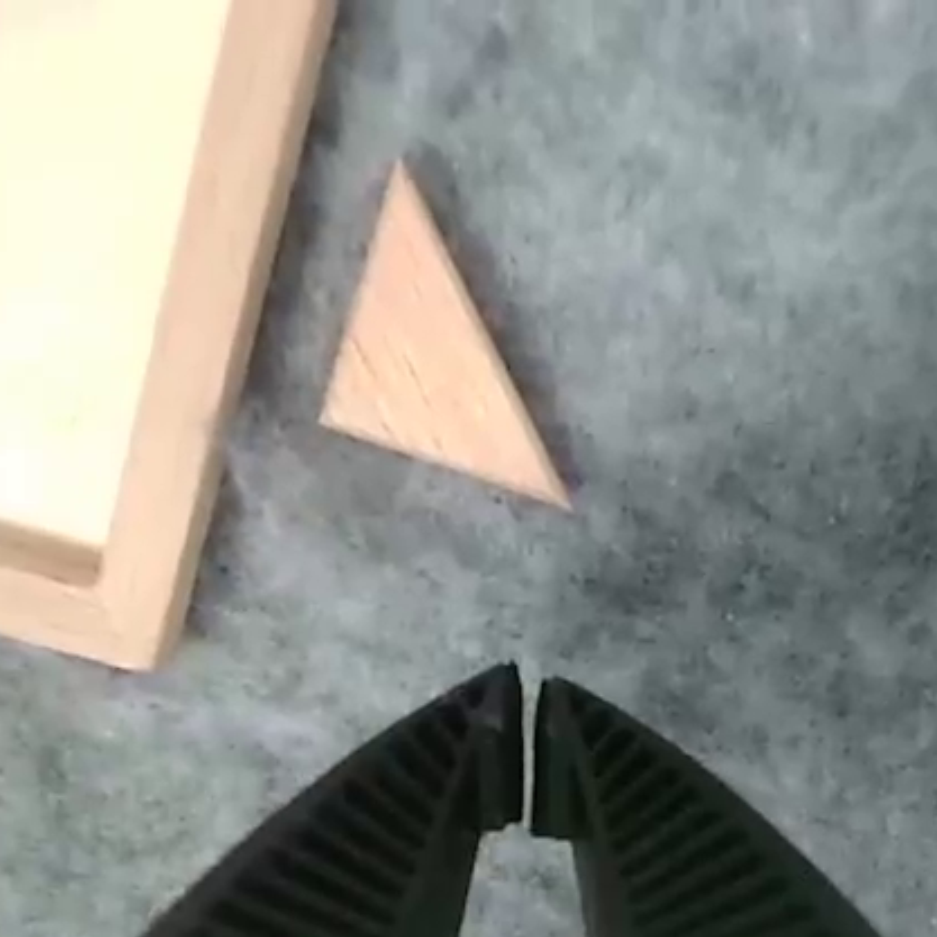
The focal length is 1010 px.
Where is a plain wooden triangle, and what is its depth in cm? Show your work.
Location: (432, 360)
Opposite edges: (321, 414), (487, 332)
Size in pixels = √((487 − 321)² + (414 − 332)²) = 185 px
True size ≈ 2.4 cm
Depth = focal length × true size ÷ size in pixels = 1010 × 2.4 ÷ 185 = 13.1 cm
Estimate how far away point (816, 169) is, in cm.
13.4
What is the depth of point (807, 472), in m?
0.140
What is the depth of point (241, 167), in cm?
12.3
